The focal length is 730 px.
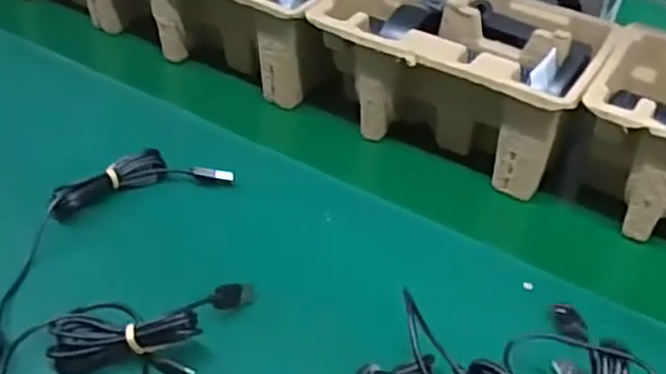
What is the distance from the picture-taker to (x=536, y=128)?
1.772 ft

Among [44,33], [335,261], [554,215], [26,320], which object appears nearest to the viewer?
[26,320]

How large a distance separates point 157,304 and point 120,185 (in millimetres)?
95

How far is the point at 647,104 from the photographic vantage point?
0.511 meters

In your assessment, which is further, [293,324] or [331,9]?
[331,9]

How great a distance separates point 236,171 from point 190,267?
8.4cm

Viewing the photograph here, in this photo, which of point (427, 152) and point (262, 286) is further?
point (427, 152)

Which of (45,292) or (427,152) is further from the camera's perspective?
(427,152)

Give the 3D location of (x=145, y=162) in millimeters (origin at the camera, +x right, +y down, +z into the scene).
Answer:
(-147, -19, 571)

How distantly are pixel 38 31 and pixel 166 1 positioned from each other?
0.247 metres

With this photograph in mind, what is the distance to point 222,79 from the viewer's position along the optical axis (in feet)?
2.400

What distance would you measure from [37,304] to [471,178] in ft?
1.168

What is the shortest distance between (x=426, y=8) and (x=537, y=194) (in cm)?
18.5

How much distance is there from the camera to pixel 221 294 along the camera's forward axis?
46.9cm

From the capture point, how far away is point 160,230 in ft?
1.893

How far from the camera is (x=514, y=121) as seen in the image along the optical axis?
547 mm

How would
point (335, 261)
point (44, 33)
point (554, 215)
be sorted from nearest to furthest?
point (335, 261), point (554, 215), point (44, 33)

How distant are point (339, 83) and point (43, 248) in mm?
293

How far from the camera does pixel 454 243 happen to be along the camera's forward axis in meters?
0.552

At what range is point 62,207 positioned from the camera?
1.750 feet

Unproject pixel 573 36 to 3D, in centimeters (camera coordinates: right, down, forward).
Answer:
(20.2, -12.6, 61.1)

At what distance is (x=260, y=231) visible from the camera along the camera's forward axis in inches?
20.89

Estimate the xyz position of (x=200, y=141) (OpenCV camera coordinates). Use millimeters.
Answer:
(-115, -40, 634)
